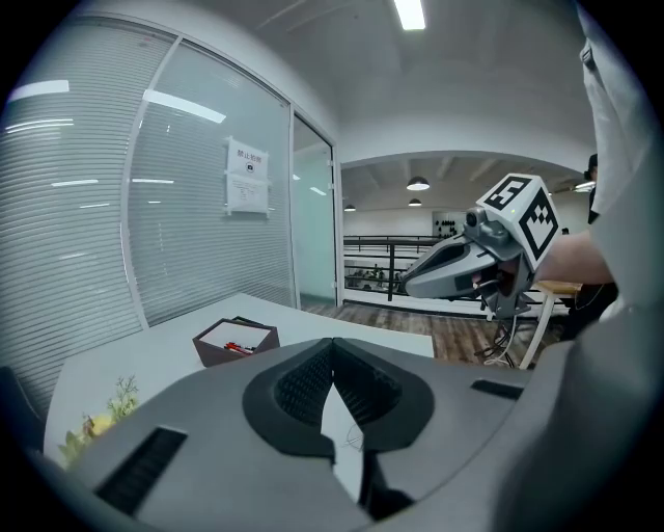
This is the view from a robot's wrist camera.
Is the point at (468, 193) nearer to the camera than the point at (469, 240), or the other way round? Use a full sentence.
Of the point at (469, 240) and the point at (468, 193), the one in front from the camera's view is the point at (469, 240).

Compare the point at (316, 310) with the point at (323, 175): which one is closer to the camera? Use a full sentence.
Between the point at (316, 310) and the point at (323, 175), the lens is nearest to the point at (323, 175).

how far away is the point at (424, 181) from the camera in this shot
Use a full sentence.
The point at (424, 181) sits 3.22 meters from the camera.

